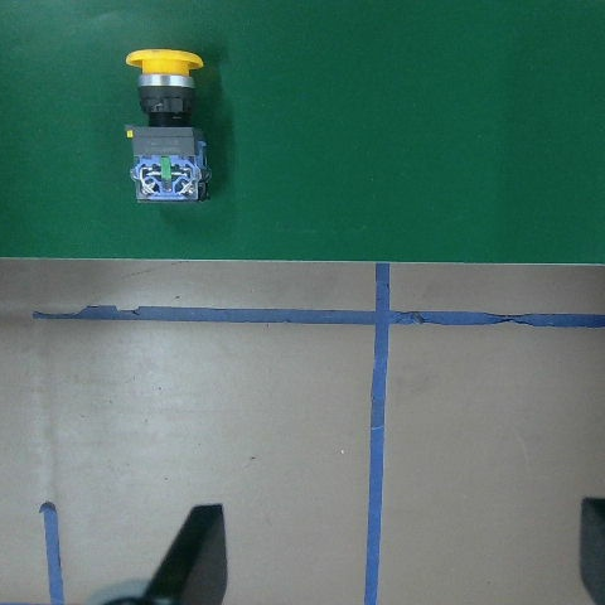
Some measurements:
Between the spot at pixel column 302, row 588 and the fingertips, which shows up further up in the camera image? the fingertips
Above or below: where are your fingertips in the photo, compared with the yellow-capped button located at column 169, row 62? below
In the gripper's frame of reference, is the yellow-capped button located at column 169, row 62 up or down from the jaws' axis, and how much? 6.7 in up
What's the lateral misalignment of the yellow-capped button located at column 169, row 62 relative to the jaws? 4.4 in to the left
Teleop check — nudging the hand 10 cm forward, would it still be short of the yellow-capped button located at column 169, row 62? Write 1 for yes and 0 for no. 1
